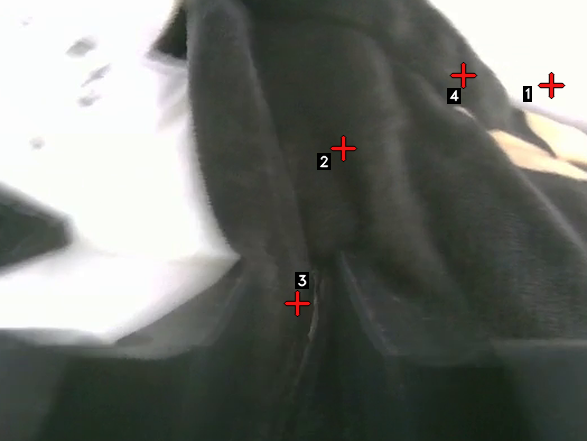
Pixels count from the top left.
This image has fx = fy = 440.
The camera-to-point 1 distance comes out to 0.265 metres.
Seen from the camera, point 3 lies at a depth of 0.127 metres.
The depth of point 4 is 0.178 metres.
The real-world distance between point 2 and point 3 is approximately 0.053 metres.
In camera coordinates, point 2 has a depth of 0.144 metres.
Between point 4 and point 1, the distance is 0.126 metres.
